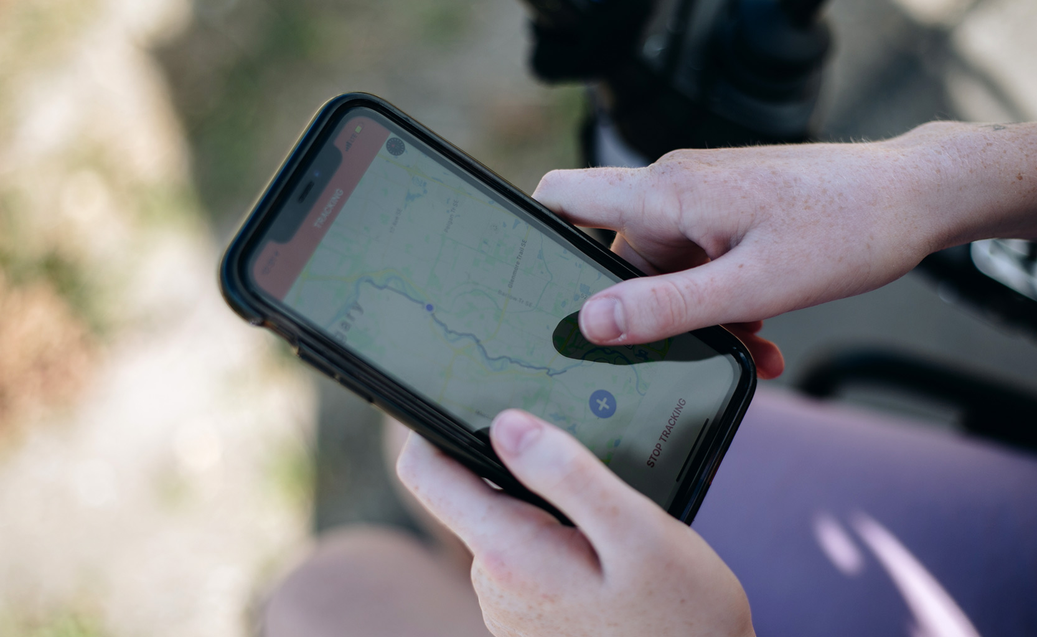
<question>Where along the depth axis is the smartphone, counting from the camera?</question>
<answer>~20.0cm.</answer>
<question>From the camera, how far is the black phone case?</question>
<answer>~18.9cm.</answer>
<question>does pixel (248, 284) exceed 10cm in distance from the camera</question>
<answer>Yes.</answer>
<question>Work out how far pixel (338, 218) is from the camera's viewpoint.</question>
<answer>~19.5cm.</answer>
<question>Pixel (427, 332) is less than 10cm from camera, true?</question>
<answer>No.</answer>
<question>In the actual world, the black phone case at (403, 395) is how far from the smartphone at (473, 309)?</question>
<answer>~3.3cm.</answer>
<question>what depth is pixel (485, 401) at</question>
<answer>~19.4cm.</answer>
